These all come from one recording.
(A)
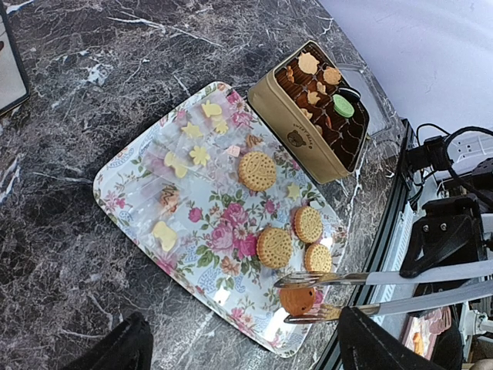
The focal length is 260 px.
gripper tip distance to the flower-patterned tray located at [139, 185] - 0.183 m.
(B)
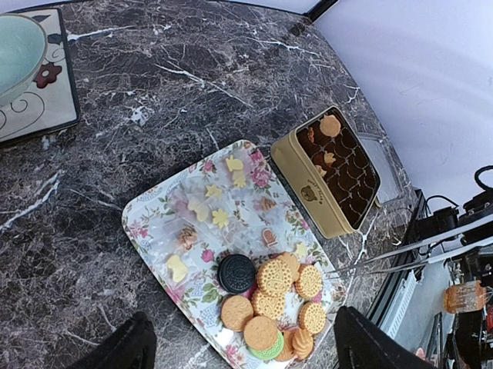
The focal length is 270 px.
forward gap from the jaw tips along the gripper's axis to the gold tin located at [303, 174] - 0.287 m.
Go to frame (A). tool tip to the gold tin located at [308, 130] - 0.282 m.
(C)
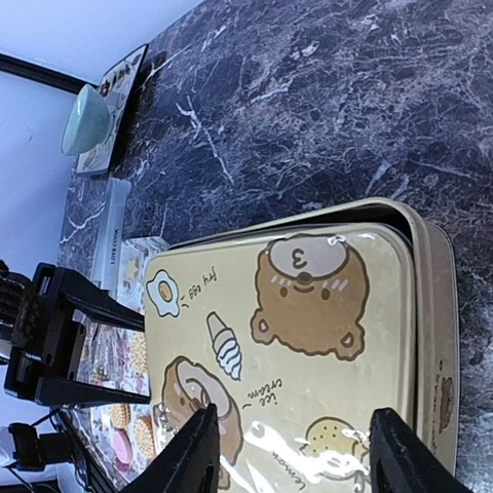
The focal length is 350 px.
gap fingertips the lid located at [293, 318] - 0.057 m.
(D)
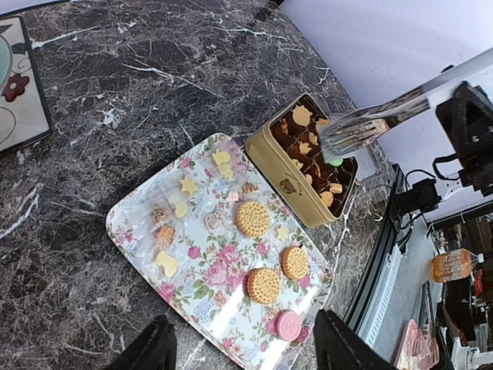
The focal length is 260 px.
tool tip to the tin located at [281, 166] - 0.301 m.
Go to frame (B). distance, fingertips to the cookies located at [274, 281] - 0.213 m.
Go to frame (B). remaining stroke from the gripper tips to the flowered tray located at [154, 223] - 0.164 m.
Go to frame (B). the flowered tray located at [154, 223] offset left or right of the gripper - Left 0.093 m.
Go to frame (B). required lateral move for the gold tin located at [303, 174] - Right.
